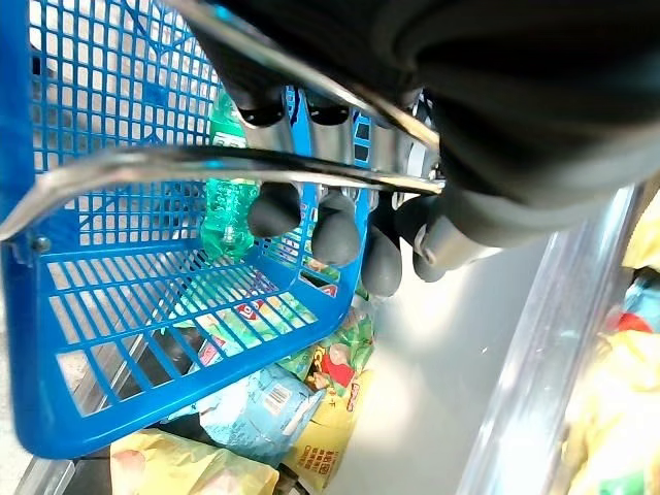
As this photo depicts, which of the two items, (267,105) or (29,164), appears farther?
(29,164)

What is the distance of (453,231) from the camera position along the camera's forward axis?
0.089m

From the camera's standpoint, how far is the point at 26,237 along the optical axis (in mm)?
140

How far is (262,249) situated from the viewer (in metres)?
0.369

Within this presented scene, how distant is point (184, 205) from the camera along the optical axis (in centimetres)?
33.6

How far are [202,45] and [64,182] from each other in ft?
0.150

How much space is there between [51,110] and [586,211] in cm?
34.2

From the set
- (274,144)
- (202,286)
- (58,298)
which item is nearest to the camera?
(274,144)

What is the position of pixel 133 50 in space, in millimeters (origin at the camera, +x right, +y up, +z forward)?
(-178, 189, 282)

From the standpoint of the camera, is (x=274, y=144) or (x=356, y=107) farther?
(x=274, y=144)

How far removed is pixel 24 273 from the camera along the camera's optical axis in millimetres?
141

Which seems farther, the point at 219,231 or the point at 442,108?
the point at 219,231

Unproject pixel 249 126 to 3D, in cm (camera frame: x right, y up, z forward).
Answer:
(-3.2, 5.1, 11.8)

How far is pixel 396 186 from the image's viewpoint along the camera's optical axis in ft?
0.381

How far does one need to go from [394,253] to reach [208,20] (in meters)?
0.092

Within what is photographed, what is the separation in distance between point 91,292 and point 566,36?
12.20 inches

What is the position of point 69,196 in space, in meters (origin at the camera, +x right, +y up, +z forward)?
(-0.062, 0.016, 0.075)

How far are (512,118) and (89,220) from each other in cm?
33.6

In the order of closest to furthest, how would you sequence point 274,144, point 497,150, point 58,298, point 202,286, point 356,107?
point 497,150, point 356,107, point 274,144, point 58,298, point 202,286

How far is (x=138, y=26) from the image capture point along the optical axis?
0.910 ft

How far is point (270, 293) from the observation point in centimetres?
32.0

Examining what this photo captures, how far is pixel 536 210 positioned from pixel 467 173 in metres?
0.016

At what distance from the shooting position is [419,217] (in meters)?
0.115
